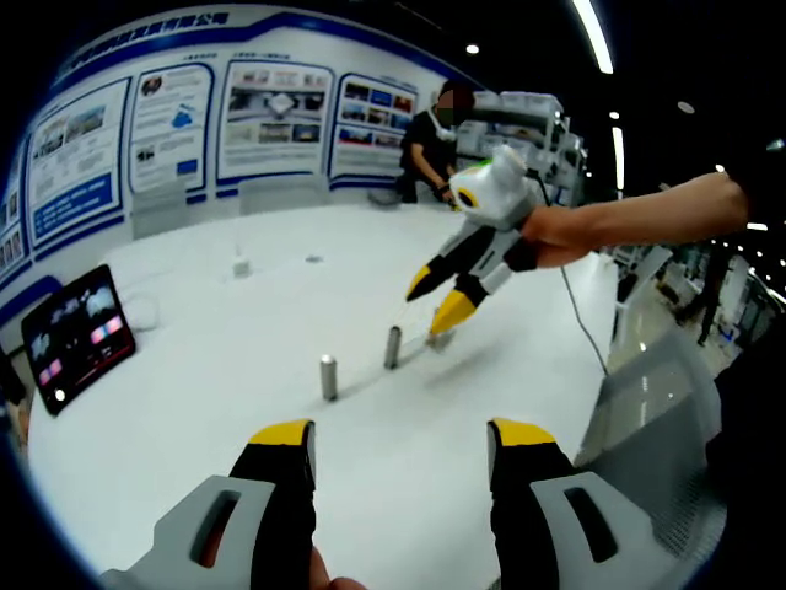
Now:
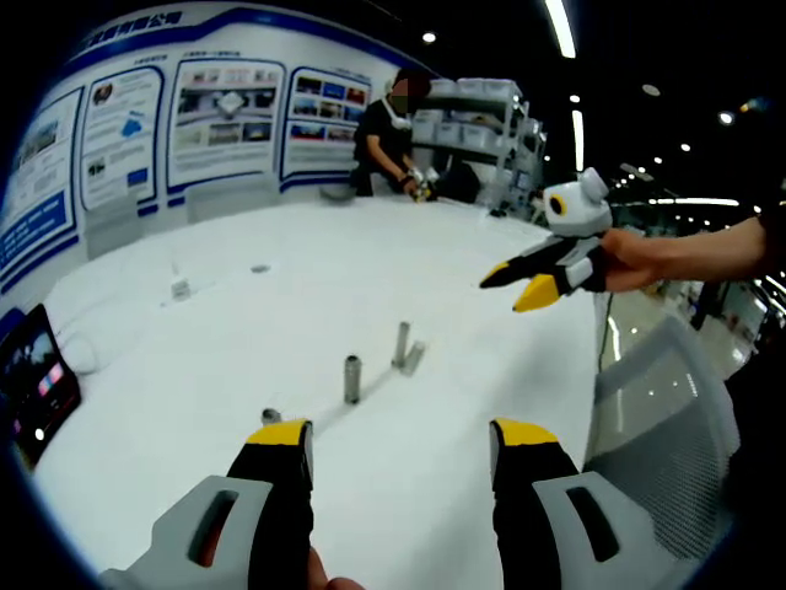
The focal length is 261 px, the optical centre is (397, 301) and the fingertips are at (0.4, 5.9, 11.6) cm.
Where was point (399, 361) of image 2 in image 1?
[432, 342]
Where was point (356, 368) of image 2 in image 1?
[397, 337]
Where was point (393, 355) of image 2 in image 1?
[427, 337]
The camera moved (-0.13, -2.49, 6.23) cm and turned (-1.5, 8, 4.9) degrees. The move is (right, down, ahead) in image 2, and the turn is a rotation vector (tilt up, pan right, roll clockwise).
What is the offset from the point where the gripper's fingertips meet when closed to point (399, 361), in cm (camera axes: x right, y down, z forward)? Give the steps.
In image 1: (432, 342)
Lens distortion: small
Corrected for the turn = (432, 342) rotated by (1.5, -8, -4.9) degrees = (398, 333)
Parallax in y = 333 - 361 = -28 px
Pixels from centre = 333 - 301 = 32 px
Depth = (focal length × move down - pixels from centre × move ahead) / parallax = (261 × (-2.49) - 32 × 6.23) / (-28) = (-649.89 - 199.36) / (-28) = -849.25 / (-28) = 30.3 cm
Right of the camera ≈ 0.3 cm
Down from the camera ≈ 7.1 cm
From the fingertips = (right, down, depth) - fingertips = (0.3, 7.1, 30.3) - (0.4, 5.9, 11.6) = (-0.1, 1.2, 18.7) cm
Between the fingers? no
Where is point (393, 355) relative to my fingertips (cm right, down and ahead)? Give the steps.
In image 1: (427, 337)
Lens distortion: small
Corrected for the turn = (427, 337) rotated by (1.5, -8, -4.9) degrees = (393, 329)
Parallax in y = 329 - 355 = -26 px
Pixels from centre = 329 - 301 = 28 px
Depth = (focal length × move down - pixels from centre × move ahead) / parallax = (261 × (-2.49) - 28 × 6.23) / (-26) = (-649.89 - 174.44) / (-26) = -824.33 / (-26) = 31.7 cm
Right of the camera ≈ -0.4 cm
Down from the camera ≈ 6.7 cm
From the fingertips = (right, down, depth) - fingertips = (-0.4, 6.7, 31.7) - (0.4, 5.9, 11.6) = (-0.8, 0.8, 20.1) cm
Between the fingers? no
